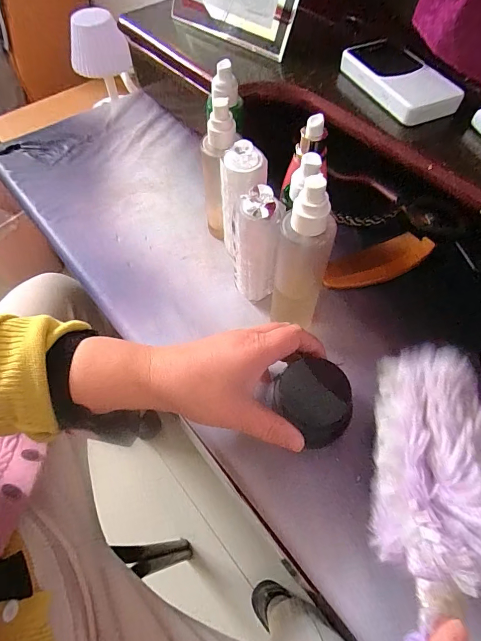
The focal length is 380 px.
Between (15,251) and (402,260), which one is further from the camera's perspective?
(15,251)

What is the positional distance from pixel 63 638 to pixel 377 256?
463 millimetres

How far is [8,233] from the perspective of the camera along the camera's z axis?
1.069m

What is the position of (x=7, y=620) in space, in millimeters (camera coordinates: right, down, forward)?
(-159, 204, 258)

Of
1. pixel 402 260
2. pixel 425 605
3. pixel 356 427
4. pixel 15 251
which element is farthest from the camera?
pixel 15 251

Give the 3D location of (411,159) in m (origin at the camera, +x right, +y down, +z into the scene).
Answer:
(0.177, -0.167, 0.393)

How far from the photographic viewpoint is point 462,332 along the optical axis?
44.6 cm

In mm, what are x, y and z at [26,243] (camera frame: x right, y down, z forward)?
(-616, -223, 1091)

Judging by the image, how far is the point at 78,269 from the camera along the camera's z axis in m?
0.445

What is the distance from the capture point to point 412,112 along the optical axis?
39.5 cm

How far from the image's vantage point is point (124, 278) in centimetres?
43.7

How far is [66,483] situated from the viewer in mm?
429

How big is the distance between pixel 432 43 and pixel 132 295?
0.407 m

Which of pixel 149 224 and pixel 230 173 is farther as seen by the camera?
pixel 149 224

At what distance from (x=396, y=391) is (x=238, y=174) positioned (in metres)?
0.233

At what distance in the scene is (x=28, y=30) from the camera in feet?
3.426

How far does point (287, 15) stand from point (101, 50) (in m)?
0.531

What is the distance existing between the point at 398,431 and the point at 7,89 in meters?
1.418

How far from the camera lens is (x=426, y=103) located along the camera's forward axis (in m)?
0.385

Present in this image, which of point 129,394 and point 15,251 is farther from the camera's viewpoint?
point 15,251

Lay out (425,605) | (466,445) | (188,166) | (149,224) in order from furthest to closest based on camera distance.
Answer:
(188,166)
(149,224)
(466,445)
(425,605)

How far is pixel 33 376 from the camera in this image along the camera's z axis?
0.251 meters
